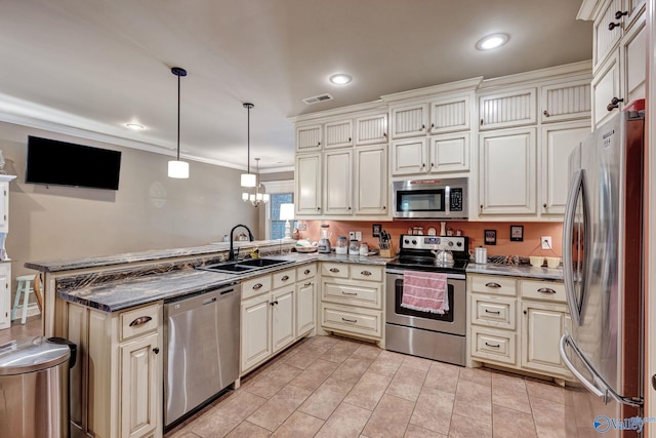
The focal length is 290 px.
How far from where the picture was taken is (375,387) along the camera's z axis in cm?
239

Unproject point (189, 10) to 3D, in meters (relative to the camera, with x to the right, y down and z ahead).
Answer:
(-0.88, -1.32, 1.85)

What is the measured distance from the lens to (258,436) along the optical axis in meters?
1.84

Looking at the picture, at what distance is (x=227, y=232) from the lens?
7.01m

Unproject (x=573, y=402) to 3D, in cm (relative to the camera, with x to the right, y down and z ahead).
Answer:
(124, 93, 148)

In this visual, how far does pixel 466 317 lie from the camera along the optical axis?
2.70 metres

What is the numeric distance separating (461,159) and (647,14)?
81.7 inches

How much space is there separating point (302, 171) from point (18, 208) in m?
3.76

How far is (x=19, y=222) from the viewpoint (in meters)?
3.84

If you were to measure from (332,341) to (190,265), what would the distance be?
68.3 inches

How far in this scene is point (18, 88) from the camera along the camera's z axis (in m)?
3.03

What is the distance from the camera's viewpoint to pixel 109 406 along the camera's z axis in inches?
61.4

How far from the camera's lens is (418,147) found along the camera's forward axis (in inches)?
125

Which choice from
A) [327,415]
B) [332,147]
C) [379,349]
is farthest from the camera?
[332,147]

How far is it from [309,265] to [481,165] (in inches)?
81.4

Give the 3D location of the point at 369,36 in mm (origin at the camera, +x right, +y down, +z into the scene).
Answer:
(301, -1323, 2121)

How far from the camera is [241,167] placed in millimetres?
7402

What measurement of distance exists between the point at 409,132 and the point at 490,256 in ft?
5.21

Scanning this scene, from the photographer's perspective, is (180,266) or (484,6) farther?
(180,266)

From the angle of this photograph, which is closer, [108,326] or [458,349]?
[108,326]

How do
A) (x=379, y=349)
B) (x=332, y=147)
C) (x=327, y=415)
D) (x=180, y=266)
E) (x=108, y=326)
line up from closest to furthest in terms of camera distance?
1. (x=108, y=326)
2. (x=327, y=415)
3. (x=180, y=266)
4. (x=379, y=349)
5. (x=332, y=147)

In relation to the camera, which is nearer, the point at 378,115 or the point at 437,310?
the point at 437,310

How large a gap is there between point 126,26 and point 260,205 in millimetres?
5892
